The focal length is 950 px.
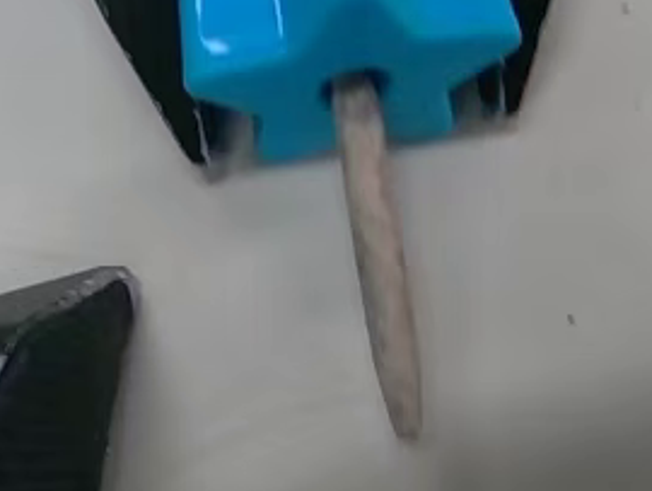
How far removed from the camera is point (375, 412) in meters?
0.097

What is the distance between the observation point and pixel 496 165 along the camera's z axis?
0.106m

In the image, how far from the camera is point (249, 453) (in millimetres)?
96

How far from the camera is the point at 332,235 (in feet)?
0.341

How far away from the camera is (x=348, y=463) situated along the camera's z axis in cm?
9.5

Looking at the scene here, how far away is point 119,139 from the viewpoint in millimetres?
109

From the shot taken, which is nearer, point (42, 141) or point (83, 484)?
point (83, 484)

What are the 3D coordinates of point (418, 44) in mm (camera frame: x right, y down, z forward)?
(9, -19, 90)

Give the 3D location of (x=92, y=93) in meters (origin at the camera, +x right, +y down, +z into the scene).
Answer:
(-0.027, -0.018, 0.110)

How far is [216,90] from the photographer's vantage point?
9.3 cm

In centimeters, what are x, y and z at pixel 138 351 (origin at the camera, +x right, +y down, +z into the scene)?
(-2.0, 1.1, 10.0)

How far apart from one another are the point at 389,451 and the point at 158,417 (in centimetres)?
2.4

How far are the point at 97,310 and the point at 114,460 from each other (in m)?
0.016

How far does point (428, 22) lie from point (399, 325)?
0.030 meters

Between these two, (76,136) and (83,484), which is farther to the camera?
(76,136)

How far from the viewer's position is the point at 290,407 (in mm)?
98

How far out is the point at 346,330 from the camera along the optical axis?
100 mm

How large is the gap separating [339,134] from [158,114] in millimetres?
24

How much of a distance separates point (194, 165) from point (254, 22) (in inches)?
0.86
